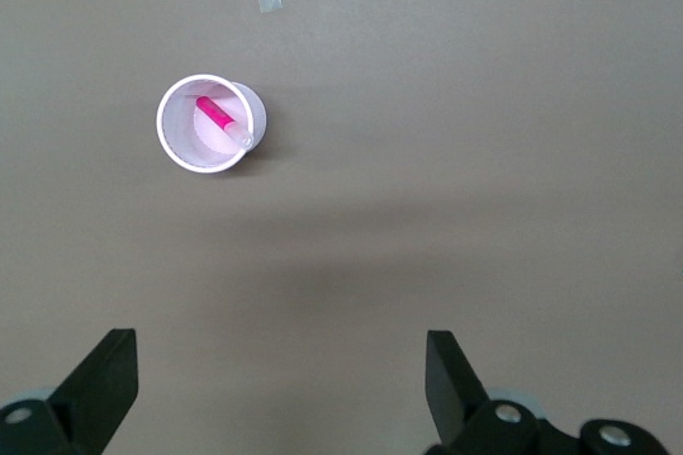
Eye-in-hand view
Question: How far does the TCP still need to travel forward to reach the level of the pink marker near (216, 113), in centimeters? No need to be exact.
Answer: 34 cm

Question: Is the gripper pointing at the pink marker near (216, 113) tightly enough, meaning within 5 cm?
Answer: no

